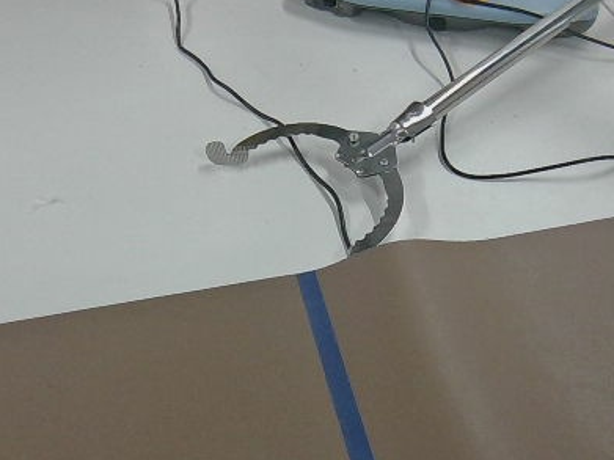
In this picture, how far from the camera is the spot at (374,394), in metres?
I'd estimate 0.275 metres.
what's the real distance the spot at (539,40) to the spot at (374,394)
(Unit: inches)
Just about 15.3 inches.
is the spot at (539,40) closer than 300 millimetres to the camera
No
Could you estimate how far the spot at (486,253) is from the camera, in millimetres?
Roughly 327 millimetres from the viewpoint.
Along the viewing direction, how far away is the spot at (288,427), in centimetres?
I'd say 26.5 centimetres.
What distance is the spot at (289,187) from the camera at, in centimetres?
Its depth is about 50.0 centimetres.
